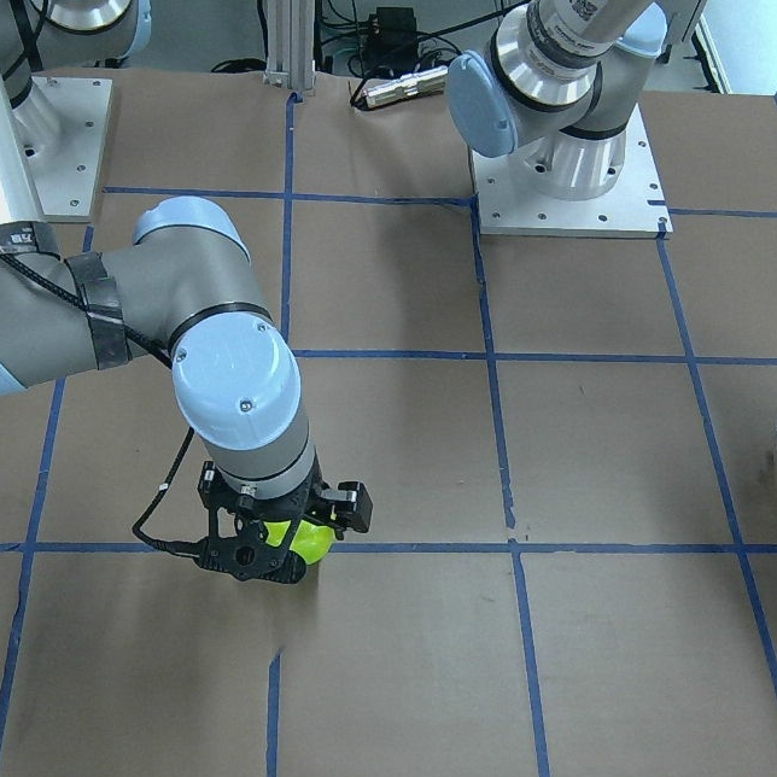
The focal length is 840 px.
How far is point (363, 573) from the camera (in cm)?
84.0
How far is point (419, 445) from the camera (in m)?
0.92
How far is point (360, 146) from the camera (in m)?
1.14
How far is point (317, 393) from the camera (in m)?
0.94
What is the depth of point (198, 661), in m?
0.79
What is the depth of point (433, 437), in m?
0.93
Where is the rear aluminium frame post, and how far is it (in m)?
(290, 64), 1.160 m
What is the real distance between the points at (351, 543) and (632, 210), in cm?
59.0
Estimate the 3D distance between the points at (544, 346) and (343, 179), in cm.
35.3
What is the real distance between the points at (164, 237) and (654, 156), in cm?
82.9
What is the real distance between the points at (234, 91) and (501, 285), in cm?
47.9
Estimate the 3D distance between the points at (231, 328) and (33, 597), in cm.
43.6
